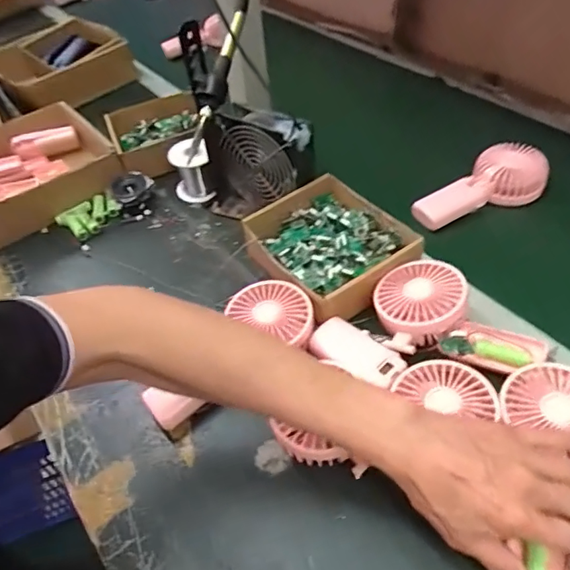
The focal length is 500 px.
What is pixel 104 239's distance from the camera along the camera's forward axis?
660 millimetres

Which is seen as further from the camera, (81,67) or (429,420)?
(81,67)

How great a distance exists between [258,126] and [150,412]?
1.116 ft

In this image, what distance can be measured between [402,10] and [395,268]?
0.576 metres

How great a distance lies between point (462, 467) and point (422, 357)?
0.428ft

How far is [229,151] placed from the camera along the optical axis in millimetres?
636

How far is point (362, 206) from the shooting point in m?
0.599

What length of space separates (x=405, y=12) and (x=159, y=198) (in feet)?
1.782

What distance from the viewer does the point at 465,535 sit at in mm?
345

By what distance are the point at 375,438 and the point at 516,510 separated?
101mm

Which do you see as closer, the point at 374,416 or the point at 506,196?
the point at 374,416

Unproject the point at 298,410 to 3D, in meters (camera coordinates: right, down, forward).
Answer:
(0.009, 0.087, 0.350)

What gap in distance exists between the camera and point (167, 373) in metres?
0.341

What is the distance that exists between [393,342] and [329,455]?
0.423 feet

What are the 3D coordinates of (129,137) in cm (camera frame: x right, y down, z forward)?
(-24.2, -22.9, 78.5)

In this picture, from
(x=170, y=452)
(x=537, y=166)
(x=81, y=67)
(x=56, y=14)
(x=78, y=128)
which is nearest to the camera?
(x=170, y=452)

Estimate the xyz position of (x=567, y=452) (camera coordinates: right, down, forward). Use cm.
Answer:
(20.9, 12.4, 37.4)

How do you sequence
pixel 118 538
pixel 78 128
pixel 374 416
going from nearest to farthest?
1. pixel 374 416
2. pixel 118 538
3. pixel 78 128

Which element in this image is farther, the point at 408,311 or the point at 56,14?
the point at 56,14

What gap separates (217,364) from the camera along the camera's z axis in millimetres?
338

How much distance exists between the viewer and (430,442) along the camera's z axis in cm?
35.5

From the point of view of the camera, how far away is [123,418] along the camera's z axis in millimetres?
485

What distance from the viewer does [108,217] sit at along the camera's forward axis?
68.2cm
